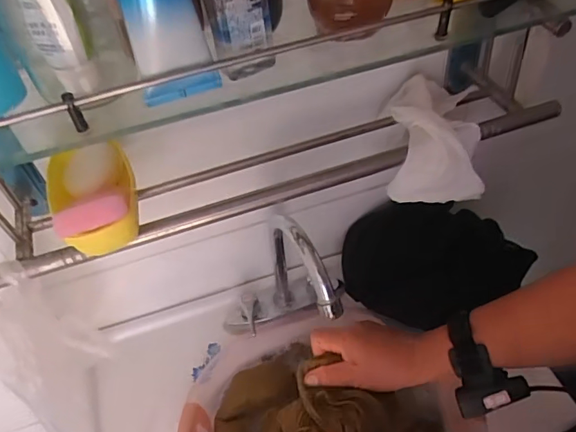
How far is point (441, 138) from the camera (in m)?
0.494
